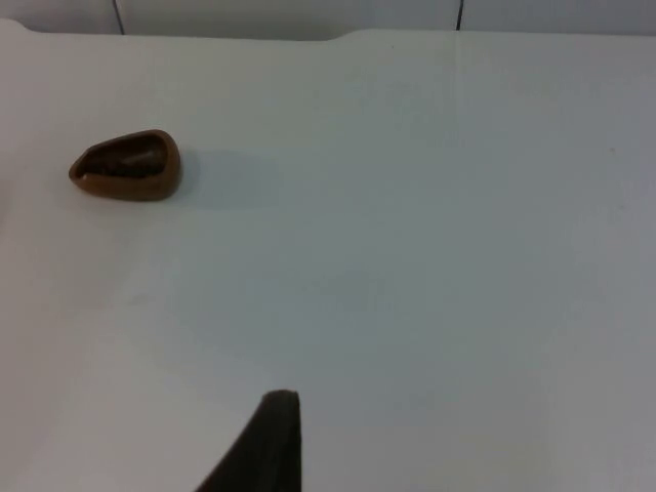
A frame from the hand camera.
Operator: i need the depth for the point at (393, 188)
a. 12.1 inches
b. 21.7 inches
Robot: b
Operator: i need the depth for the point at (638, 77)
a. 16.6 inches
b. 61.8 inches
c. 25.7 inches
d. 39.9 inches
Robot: c
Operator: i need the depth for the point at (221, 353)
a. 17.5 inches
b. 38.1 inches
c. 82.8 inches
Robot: a
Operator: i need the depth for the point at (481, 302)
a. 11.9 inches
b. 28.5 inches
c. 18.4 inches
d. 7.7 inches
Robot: c
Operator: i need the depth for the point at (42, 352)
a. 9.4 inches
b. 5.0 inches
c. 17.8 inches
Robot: c
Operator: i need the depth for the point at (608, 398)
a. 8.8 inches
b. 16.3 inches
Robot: b
